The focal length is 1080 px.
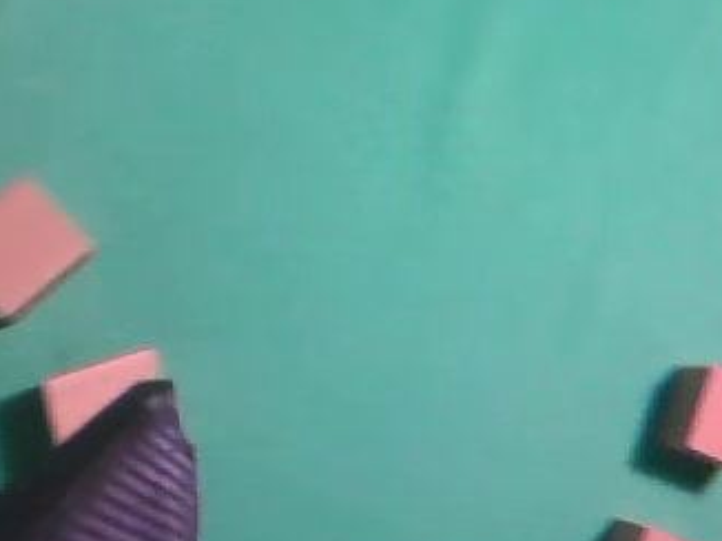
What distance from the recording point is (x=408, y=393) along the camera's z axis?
385 mm

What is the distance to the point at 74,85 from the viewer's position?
36.6 centimetres

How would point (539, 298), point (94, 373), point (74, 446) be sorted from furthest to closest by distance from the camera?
point (539, 298)
point (94, 373)
point (74, 446)

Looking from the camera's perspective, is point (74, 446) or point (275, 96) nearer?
point (74, 446)

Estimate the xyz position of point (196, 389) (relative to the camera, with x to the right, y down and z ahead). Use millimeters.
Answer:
(-53, 38, 371)

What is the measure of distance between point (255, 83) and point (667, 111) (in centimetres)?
16.0

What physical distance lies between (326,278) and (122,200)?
71 millimetres

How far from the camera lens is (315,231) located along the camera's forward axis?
1.247 ft

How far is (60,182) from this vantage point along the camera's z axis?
14.33 inches

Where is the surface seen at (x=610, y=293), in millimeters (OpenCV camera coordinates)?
(93, 9, 401)

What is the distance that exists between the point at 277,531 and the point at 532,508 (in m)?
0.088

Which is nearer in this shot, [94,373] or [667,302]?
[94,373]

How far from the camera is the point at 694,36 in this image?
0.417m

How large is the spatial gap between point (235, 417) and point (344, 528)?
5.2cm

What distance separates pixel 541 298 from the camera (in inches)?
15.60

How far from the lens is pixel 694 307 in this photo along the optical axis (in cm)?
40.8

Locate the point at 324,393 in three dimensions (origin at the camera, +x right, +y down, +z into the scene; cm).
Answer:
(-1.2, 4.1, 37.9)

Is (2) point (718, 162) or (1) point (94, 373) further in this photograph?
(2) point (718, 162)

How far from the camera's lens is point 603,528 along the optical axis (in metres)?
0.394

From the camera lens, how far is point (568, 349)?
1.302 feet

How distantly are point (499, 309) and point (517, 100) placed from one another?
0.078 metres

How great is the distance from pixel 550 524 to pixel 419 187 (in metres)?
0.127

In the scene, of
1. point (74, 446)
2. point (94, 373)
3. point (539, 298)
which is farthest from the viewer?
point (539, 298)
